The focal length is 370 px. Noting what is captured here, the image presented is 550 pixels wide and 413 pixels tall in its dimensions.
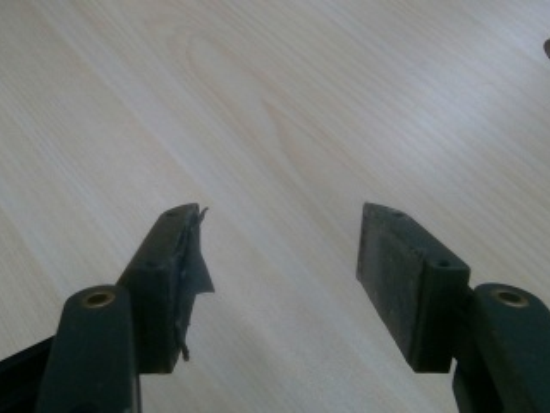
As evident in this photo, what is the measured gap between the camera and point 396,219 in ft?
0.305

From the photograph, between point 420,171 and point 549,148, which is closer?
point 420,171

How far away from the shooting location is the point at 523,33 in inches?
13.40

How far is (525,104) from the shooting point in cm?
29.4

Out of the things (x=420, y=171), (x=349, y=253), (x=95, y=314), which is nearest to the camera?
(x=95, y=314)

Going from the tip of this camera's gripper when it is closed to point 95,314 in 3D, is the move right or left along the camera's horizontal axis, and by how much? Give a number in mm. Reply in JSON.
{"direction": "left", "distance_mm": 30}

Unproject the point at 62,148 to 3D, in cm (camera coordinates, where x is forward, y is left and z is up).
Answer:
(18.8, 11.2, 3.0)

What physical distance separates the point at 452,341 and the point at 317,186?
14.4 centimetres

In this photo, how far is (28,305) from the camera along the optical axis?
0.152 m

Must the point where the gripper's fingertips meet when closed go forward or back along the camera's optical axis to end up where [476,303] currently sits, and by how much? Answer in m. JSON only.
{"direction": "back", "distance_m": 0.043}

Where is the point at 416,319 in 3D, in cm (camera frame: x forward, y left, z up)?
(7.7, -2.8, -2.3)

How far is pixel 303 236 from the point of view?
0.650 feet

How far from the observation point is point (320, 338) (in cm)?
17.6

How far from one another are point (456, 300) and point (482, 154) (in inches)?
8.55

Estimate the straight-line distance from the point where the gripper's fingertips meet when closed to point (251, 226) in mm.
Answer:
82

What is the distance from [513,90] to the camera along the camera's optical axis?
299mm

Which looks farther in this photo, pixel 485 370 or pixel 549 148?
pixel 549 148

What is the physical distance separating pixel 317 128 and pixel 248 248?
93 mm

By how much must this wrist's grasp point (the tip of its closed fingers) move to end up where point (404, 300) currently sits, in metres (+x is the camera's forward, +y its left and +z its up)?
(-0.031, -0.027, -0.014)

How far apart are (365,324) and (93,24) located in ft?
0.796

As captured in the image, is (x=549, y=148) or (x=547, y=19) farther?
(x=547, y=19)

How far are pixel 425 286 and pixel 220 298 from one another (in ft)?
0.379

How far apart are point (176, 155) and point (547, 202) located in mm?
235

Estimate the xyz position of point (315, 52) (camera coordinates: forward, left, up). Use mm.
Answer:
(268, -28, 110)

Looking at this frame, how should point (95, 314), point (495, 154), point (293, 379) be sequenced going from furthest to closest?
1. point (495, 154)
2. point (293, 379)
3. point (95, 314)

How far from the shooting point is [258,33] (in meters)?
0.264

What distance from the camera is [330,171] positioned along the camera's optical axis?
0.729 feet
